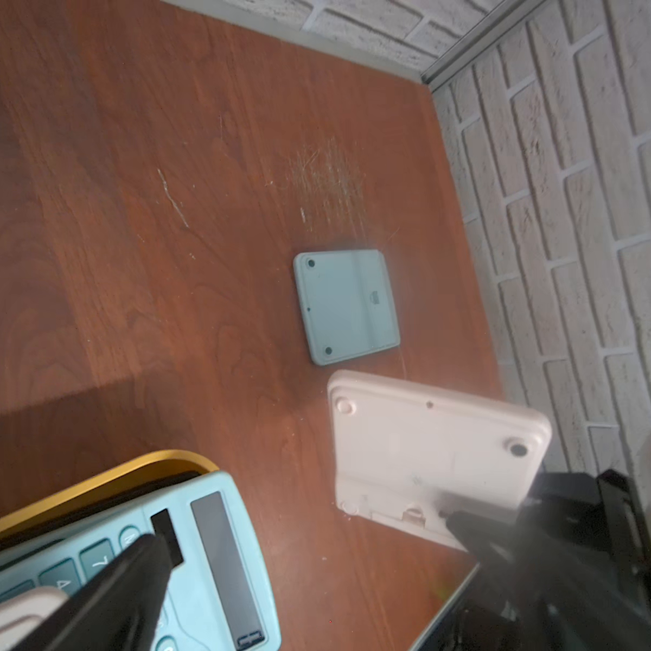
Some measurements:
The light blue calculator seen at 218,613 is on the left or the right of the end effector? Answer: I'd say left.
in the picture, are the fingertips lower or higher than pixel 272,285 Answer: In the picture, the fingertips appear lower than pixel 272,285.
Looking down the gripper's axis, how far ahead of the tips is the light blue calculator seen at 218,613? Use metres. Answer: Approx. 0.070 meters.
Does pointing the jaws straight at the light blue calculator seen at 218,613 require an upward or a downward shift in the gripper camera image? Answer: Down, toward the light blue calculator seen at 218,613.
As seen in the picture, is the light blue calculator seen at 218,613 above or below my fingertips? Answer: The light blue calculator seen at 218,613 appears below the fingertips in the picture.
